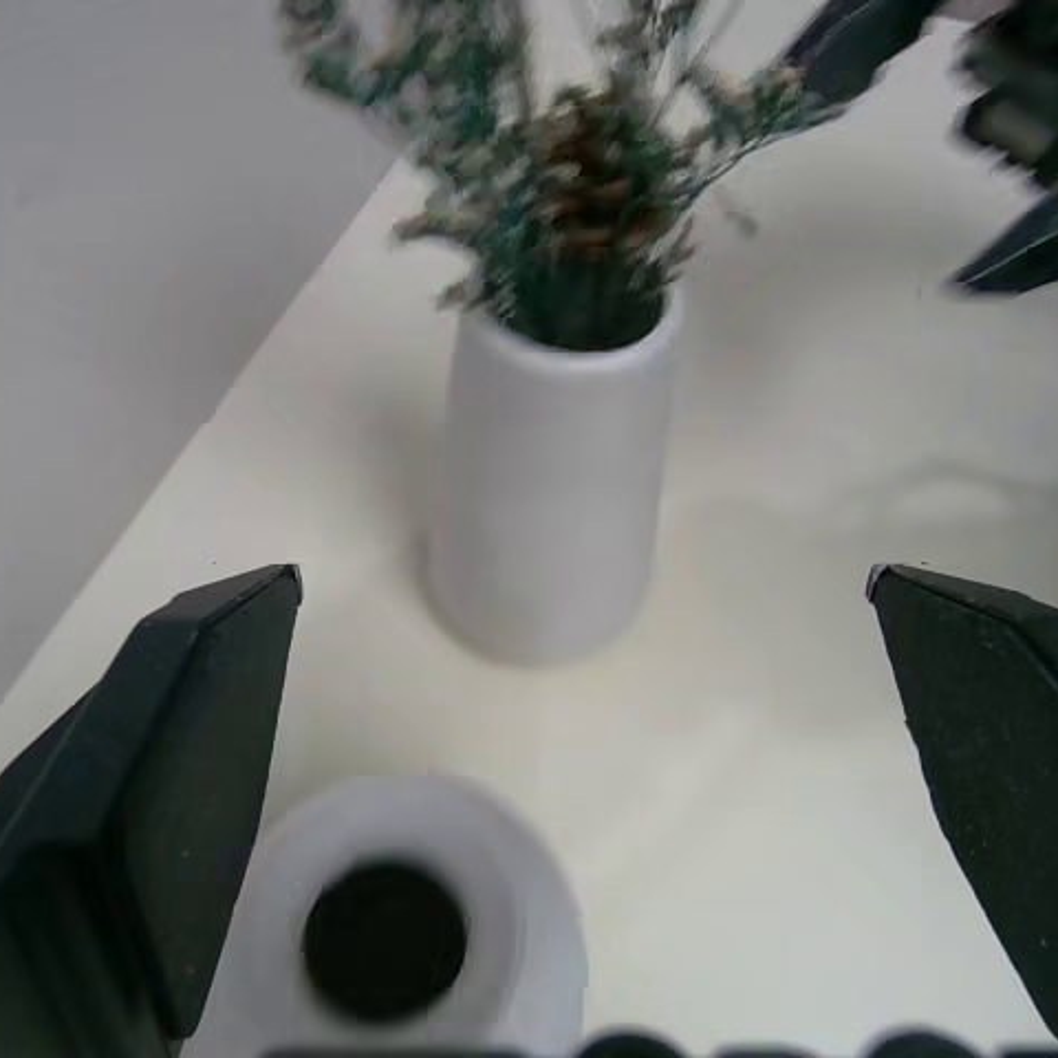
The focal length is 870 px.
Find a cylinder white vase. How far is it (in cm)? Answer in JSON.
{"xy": [554, 430], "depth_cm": 21.8}
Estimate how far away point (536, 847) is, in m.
0.167
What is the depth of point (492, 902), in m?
0.148
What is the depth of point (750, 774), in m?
0.293
